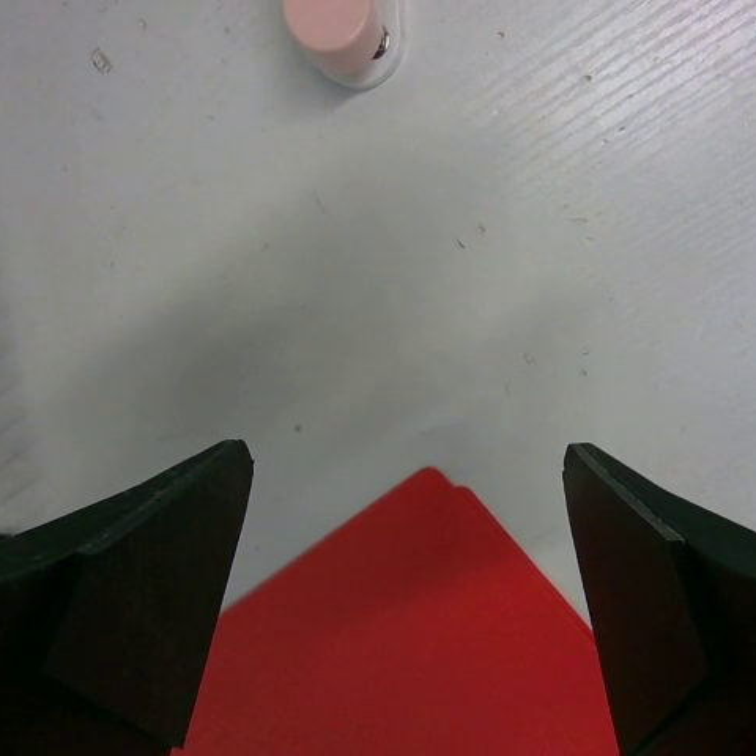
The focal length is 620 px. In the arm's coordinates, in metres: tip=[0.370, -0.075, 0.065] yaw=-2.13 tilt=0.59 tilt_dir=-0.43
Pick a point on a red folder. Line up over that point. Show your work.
Red folder: at (413, 637)
Spot straight below the gripper: (429, 378)
Error right in the image ≈ -0.007 m
Error up in the image ≈ -0.108 m
Image right, in the arm's axes = (cos(yaw), sin(yaw)) = (cos(-2.13), sin(-2.13)) = (-0.531, -0.848)
Image up, in the arm's axes = (-sin(yaw), cos(yaw)) = (0.848, -0.531)
Move = error right * image right + error up * image up = -0.007 * (-0.531, -0.848) + (-0.108) * (0.848, -0.531) = (-0.088, 0.063) m
Target = tip + move = (0.370, -0.075) + (-0.088, 0.063) = (0.282, -0.012) m
Distance to move = sqrt((-0.088)^2 + 0.063^2) = 0.108 m
Lined up to begin with (within 0.02 m)? 0.108 >= 0.02, so no
